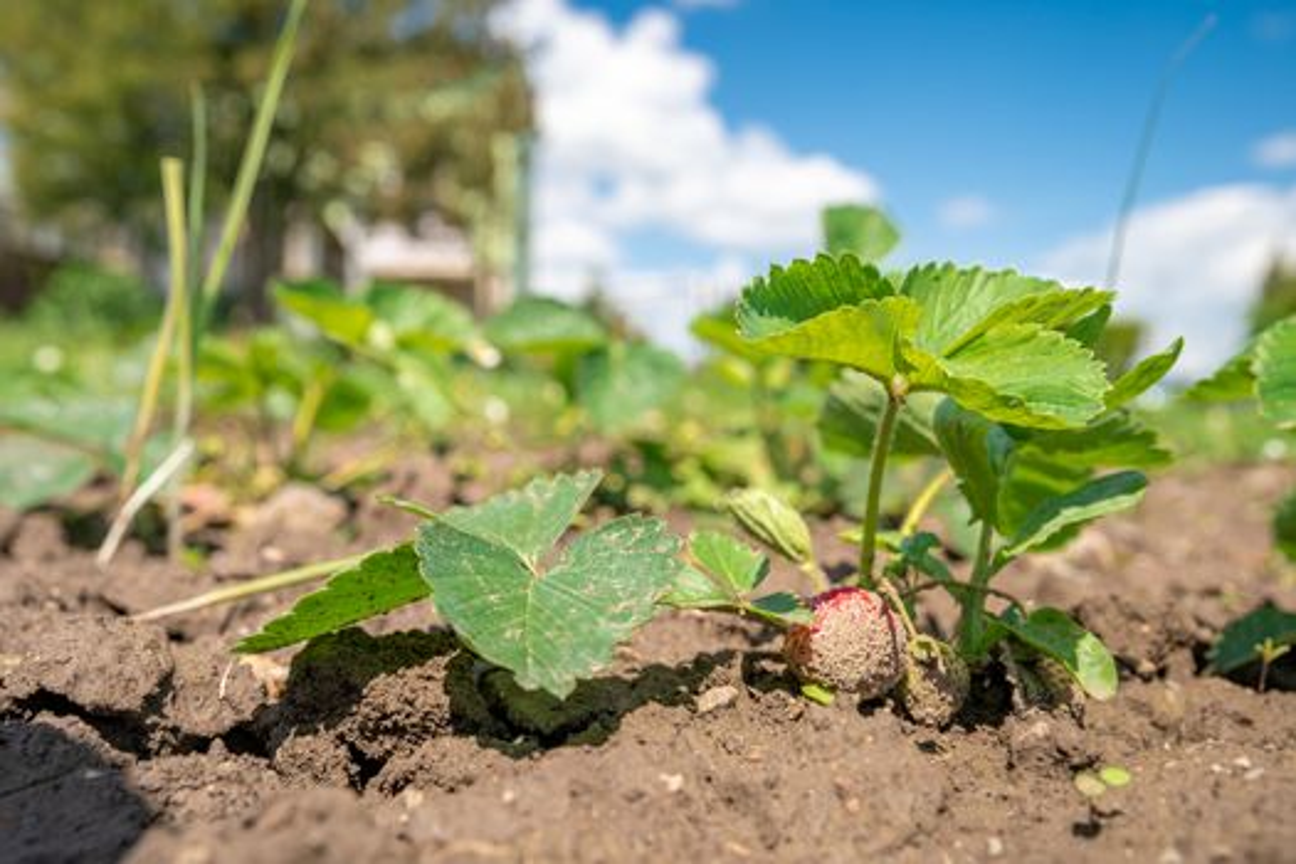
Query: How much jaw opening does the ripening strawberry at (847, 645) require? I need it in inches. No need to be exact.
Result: Approx. 1 inch.
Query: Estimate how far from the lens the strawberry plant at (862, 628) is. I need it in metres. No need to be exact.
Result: Approx. 0.41 metres.
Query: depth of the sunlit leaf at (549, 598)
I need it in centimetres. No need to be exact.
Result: Approx. 39 centimetres.
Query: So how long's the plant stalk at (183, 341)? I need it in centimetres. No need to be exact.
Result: Approx. 13 centimetres.
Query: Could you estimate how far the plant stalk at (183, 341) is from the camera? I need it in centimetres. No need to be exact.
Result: Approx. 57 centimetres.
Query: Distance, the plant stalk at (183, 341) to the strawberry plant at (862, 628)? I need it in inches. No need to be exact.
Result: Approx. 11 inches.
